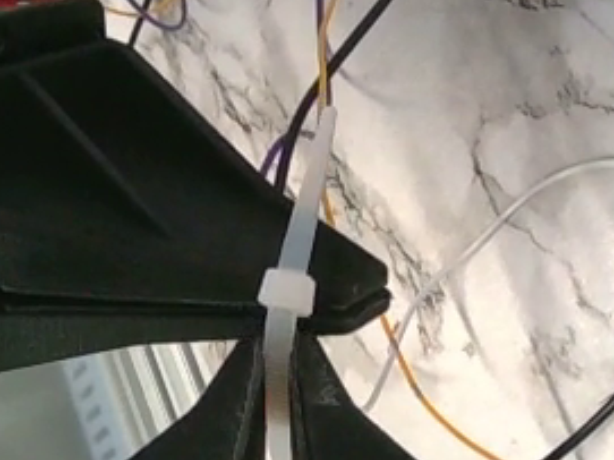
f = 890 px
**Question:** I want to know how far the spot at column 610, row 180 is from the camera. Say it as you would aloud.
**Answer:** eight inches

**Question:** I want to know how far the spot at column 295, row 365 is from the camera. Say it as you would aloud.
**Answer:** five inches

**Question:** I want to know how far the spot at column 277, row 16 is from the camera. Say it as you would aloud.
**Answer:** eleven inches

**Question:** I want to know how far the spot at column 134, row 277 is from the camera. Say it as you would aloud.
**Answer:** six inches

